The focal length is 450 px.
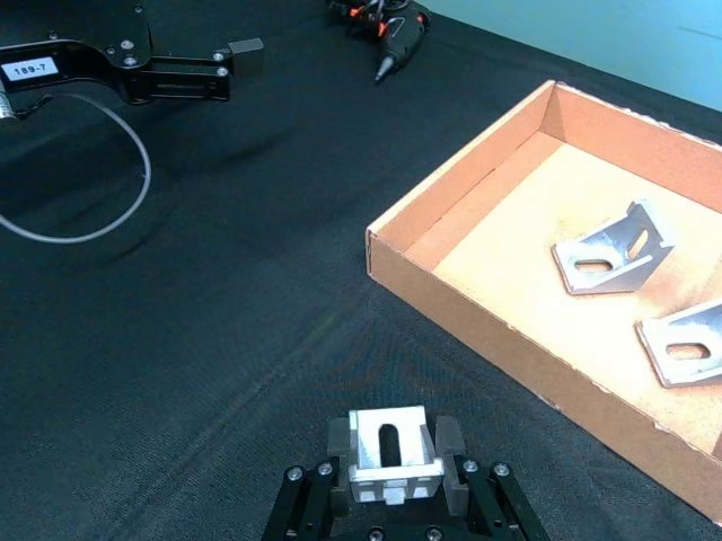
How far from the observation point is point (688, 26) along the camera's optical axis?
56.4cm

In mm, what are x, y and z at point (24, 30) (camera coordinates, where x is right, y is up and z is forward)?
(-154, 110, 202)

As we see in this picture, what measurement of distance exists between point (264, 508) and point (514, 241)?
20.3 centimetres

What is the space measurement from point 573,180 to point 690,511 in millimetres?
208

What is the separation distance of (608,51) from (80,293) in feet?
2.405

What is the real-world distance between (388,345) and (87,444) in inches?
5.98

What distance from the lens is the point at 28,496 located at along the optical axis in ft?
0.632

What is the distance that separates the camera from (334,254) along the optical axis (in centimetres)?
27.5

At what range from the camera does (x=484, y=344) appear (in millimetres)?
222

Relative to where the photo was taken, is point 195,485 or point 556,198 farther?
point 556,198

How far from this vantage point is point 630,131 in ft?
0.993

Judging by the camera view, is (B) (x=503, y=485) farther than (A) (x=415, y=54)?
No

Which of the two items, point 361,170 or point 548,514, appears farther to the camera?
point 361,170

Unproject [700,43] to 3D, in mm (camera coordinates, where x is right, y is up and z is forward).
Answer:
(436, 294, 567)

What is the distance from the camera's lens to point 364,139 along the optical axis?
0.345 m

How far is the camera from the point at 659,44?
1.956 feet

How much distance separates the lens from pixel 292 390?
0.222 m

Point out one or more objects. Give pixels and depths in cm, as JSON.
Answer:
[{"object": "silver angle iron", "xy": [390, 450], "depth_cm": 19.3}, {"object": "tan cardboard box", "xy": [450, 214], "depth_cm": 29.2}]
